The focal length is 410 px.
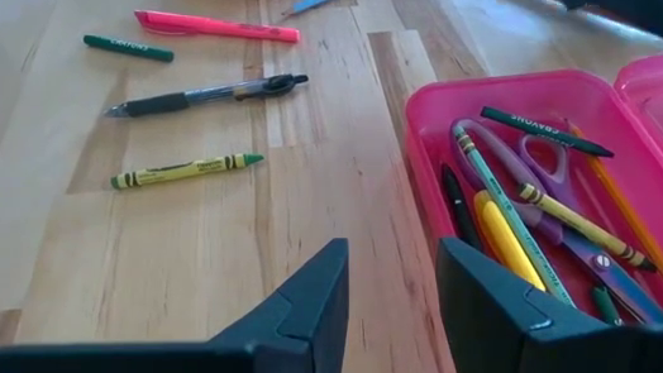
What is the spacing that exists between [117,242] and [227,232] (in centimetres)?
6.2

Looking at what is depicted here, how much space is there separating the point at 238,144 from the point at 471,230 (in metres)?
0.159

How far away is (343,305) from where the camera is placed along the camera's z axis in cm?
8.7

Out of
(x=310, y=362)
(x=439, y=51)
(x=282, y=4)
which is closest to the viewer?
(x=310, y=362)

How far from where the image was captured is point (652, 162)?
0.235 metres

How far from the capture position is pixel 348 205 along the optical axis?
0.251m

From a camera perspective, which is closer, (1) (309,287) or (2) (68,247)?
(1) (309,287)

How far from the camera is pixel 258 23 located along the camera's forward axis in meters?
0.349

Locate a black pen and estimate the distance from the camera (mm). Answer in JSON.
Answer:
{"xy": [206, 94], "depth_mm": 295}

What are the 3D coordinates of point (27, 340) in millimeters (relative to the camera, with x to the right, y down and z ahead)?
(-151, 77, 209)

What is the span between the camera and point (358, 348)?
205mm

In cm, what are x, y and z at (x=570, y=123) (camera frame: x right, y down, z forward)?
(16.8, -4.5, 28.0)

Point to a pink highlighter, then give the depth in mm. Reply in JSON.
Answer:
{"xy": [216, 27], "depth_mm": 336}

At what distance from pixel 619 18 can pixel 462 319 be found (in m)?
0.374

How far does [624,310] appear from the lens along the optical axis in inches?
8.25

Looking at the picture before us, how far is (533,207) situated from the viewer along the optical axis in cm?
23.1

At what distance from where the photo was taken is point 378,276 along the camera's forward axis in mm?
226

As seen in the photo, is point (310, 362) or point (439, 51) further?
point (439, 51)
